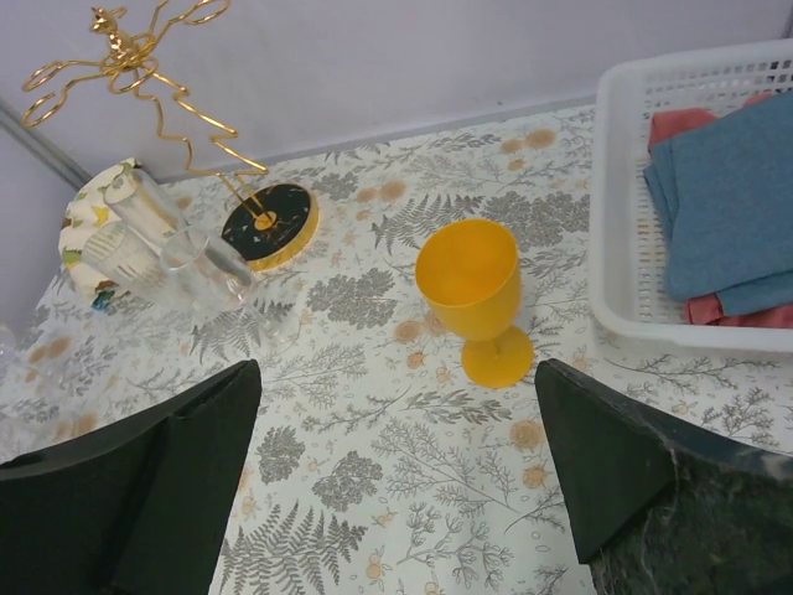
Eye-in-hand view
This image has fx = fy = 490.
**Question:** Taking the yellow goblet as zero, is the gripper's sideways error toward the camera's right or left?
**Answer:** left

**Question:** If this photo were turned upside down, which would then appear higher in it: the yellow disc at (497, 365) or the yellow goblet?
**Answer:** the yellow disc

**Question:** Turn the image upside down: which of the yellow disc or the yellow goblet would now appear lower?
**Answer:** the yellow goblet

